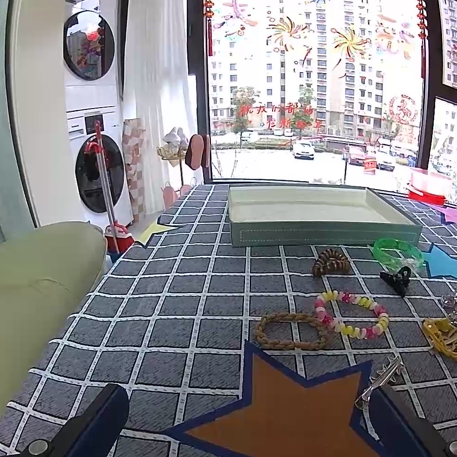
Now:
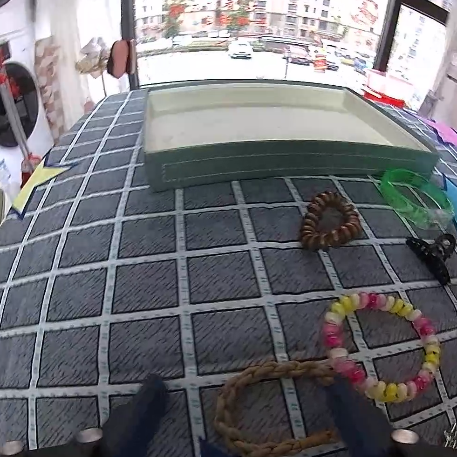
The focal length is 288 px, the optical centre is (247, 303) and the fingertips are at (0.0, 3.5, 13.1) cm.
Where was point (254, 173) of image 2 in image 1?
[293, 241]
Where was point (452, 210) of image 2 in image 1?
[422, 259]
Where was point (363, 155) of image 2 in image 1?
[362, 230]
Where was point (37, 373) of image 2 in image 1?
[159, 311]
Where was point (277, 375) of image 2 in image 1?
[288, 319]
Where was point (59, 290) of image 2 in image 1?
[176, 281]
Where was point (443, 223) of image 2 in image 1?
[413, 267]
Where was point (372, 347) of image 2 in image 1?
[344, 316]
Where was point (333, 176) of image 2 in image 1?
[342, 245]
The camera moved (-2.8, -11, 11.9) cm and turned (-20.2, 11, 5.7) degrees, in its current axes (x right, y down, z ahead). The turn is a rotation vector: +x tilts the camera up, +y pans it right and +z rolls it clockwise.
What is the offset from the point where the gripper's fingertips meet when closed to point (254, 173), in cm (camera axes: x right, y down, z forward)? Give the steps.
Match in image 1: (293, 241)
Lens distortion: too large to triangulate
Depth ≈ 20.6 cm
Right of the camera ≈ 0.6 cm
Down from the camera ≈ -10.1 cm
Offset = (right, down, depth) − fingertips = (0.6, -10.1, 20.6) − (0.0, 3.5, 13.1) = (0.6, -13.6, 7.5) cm
Between the fingers? no
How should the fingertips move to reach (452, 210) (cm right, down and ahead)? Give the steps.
Match in image 1: (422, 259)
Lens distortion: too large to triangulate
Depth ≈ 19.9 cm
Right of the camera ≈ 18.3 cm
Down from the camera ≈ -8.4 cm
Offset = (right, down, depth) − fingertips = (18.3, -8.4, 19.9) − (0.0, 3.5, 13.1) = (18.3, -11.9, 6.8) cm
Between the fingers? no
